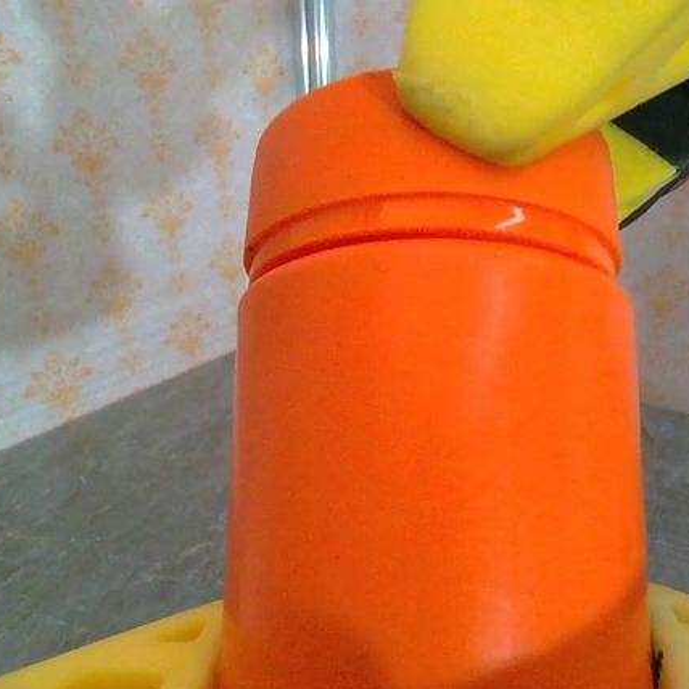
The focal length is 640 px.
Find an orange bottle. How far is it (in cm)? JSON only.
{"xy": [437, 588], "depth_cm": 5.8}
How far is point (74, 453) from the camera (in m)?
0.504
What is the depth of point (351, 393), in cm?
6.1
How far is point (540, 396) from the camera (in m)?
0.062
